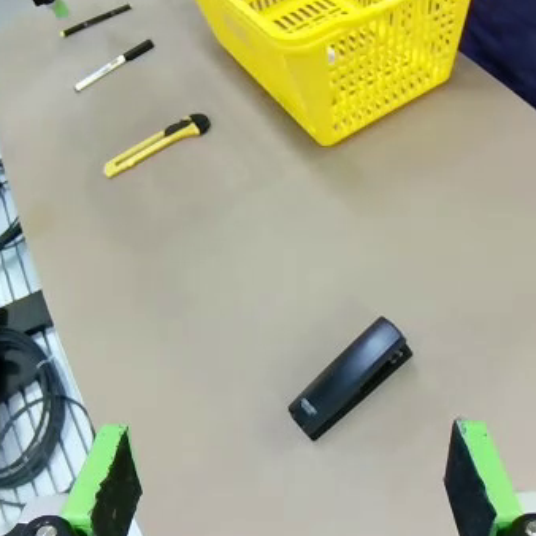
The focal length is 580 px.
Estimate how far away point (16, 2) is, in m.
2.85
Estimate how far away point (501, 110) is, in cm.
63.3
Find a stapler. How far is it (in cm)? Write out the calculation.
Location: (351, 376)
Edge pixels: (299, 425), (400, 331)
Apparent size = sqrt((400 - 299)**2 + (425 - 331)**2) = 138 px
Actual size ~ 11.3 cm
Depth = focal length * actual size / apparent size = 580 * 11.3 / 138 = 47.5 cm
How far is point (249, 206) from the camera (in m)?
0.63
